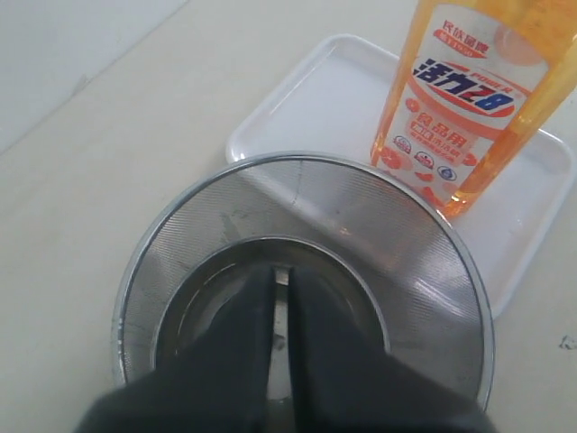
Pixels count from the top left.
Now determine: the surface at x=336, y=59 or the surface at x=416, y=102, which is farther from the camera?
The surface at x=336, y=59.

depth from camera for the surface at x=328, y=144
About 40.7 centimetres from the camera.

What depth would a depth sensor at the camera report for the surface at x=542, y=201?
Somewhere near 36.3 centimetres.

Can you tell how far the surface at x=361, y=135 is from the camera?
Close to 40.9 centimetres.

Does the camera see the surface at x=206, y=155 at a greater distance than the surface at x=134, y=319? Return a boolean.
true

